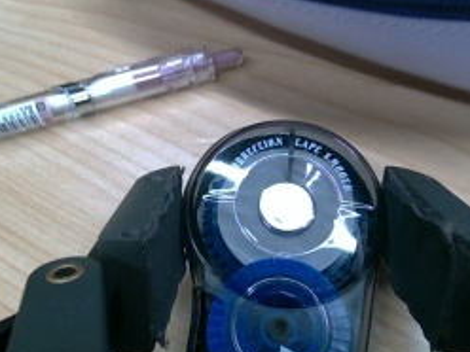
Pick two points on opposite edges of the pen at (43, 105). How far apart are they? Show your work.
Actual size ≈ 1.1 cm
Edges: (40, 93), (49, 124)
Size in pixels = √((49 − 40)² + (124 − 93)²) = 32 px
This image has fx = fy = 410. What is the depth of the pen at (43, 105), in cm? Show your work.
Depth = focal length × actual size / size in pixels = 410 × 1.1 / 32 = 14.1 cm
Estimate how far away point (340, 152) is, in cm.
9.1
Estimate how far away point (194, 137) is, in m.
0.135
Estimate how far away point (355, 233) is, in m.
0.085
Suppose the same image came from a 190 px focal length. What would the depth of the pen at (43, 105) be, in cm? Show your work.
Depth = focal length × actual size / size in pixels = 190 × 1.1 / 32 = 6.5 cm
